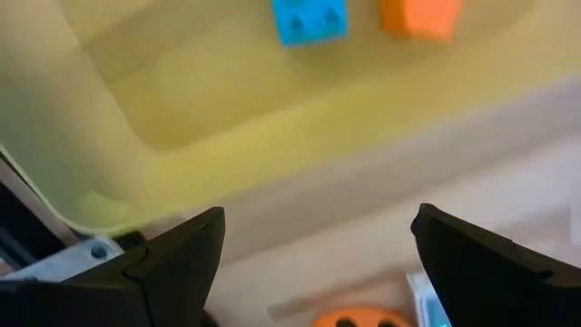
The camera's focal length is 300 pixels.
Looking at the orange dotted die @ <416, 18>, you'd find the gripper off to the left in this shot.
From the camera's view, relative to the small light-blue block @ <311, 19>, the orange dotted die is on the right.
